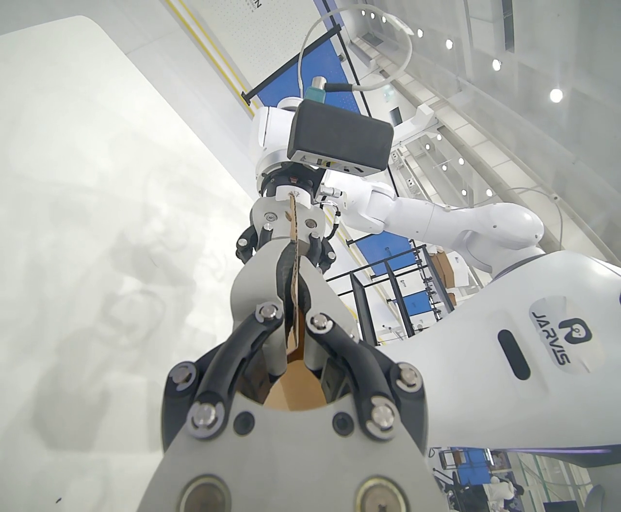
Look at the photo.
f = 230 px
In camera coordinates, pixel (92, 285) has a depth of 24.6 centimetres.
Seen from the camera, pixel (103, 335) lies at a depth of 23.9 centimetres.
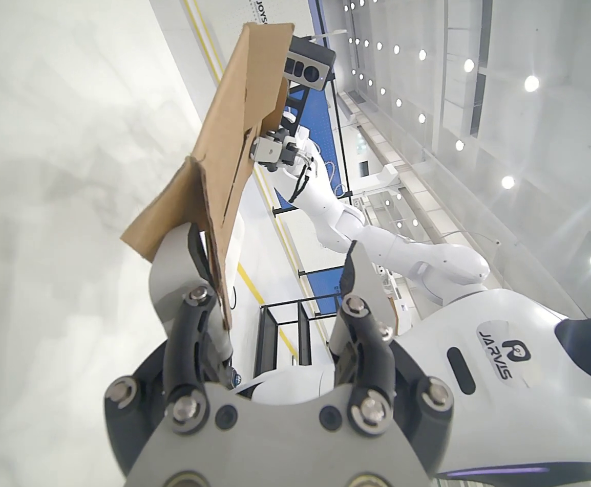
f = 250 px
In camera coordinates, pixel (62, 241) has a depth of 21.1 centimetres.
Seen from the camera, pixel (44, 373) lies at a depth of 17.2 centimetres.
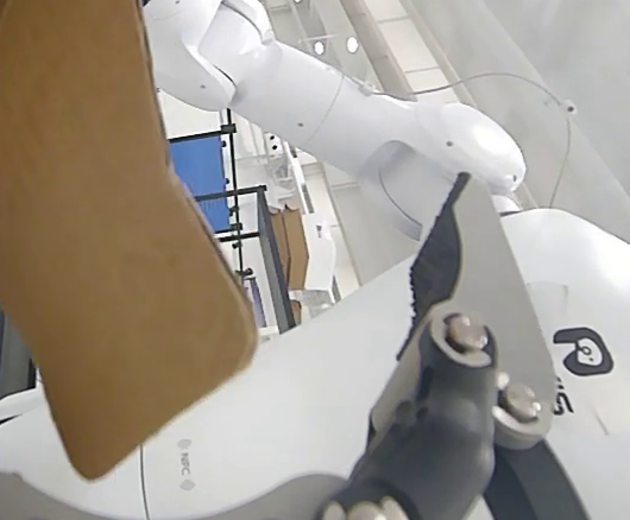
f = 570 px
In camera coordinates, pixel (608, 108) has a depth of 463.4 centimetres.
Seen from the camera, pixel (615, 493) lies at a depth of 40.1 centimetres.
